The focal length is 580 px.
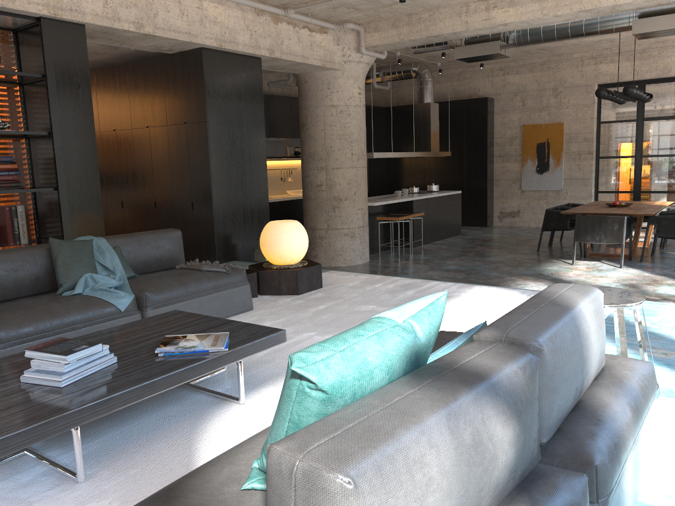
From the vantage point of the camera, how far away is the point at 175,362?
2.63 metres

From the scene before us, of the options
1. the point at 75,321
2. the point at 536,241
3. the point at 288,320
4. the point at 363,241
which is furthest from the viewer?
the point at 536,241

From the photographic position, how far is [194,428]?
8.67 ft

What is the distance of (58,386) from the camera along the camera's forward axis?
7.79 feet

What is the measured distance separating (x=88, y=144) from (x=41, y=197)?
0.75m

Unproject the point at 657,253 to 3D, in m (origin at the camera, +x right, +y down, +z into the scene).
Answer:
(5.18, 0.02, 9.47)

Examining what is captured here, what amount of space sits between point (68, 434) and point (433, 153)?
10.2 meters

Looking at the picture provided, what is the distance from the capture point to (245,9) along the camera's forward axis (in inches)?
280

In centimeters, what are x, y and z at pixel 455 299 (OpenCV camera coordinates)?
(100, 39, 496)

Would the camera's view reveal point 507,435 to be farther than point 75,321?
No

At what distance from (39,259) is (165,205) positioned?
12.1 feet

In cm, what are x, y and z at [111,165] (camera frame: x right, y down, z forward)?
(-314, -122, 814)

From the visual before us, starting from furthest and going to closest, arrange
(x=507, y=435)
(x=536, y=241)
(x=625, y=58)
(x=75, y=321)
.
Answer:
1. (x=625, y=58)
2. (x=536, y=241)
3. (x=75, y=321)
4. (x=507, y=435)

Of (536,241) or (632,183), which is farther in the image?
(632,183)

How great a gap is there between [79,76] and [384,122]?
10.4 meters

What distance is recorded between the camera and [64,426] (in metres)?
2.12

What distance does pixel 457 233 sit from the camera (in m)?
12.6

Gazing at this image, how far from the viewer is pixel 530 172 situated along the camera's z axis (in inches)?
532

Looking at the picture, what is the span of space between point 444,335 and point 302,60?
6.23m

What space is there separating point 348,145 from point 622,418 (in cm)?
760

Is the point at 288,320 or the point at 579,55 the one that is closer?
the point at 288,320

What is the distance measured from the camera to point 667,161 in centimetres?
1212

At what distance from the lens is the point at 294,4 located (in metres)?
7.51
